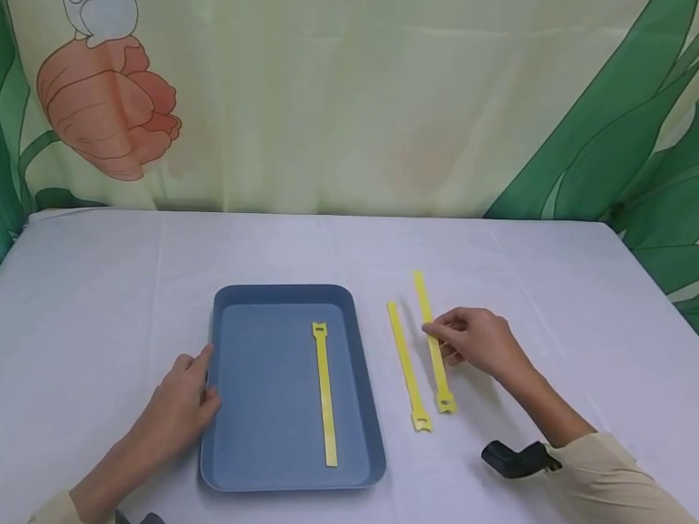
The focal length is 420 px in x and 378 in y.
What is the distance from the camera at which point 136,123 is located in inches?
23.95

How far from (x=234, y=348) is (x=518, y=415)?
1.172ft

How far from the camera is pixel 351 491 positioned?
0.458 metres

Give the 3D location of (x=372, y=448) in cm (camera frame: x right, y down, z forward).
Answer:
(2.3, 22.8, 48.3)

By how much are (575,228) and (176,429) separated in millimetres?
760

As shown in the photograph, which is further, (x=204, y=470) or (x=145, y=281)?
(x=145, y=281)

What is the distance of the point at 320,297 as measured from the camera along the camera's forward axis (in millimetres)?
588

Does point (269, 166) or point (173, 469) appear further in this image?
point (269, 166)

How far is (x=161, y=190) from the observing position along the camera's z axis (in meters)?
0.710

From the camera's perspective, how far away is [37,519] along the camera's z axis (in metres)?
0.305

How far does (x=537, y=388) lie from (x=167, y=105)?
61.3 centimetres

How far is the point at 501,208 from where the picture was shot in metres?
0.834

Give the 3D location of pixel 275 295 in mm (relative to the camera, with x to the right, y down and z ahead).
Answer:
(-102, 52, 574)

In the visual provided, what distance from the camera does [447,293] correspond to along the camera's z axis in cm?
66.8

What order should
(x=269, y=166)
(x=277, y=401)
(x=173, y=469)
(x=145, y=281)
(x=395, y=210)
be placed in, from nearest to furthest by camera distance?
(x=173, y=469) < (x=277, y=401) < (x=145, y=281) < (x=269, y=166) < (x=395, y=210)

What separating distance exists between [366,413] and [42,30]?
0.768m

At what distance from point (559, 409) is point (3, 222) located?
30.49 inches

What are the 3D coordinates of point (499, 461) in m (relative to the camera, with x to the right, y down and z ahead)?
(0.145, 0.219, 0.458)

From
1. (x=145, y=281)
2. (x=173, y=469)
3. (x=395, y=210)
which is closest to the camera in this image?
(x=173, y=469)

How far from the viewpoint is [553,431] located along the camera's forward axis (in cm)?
44.6

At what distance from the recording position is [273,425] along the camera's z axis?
475mm

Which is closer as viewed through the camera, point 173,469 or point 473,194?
point 173,469

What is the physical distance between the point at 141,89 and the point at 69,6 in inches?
5.51
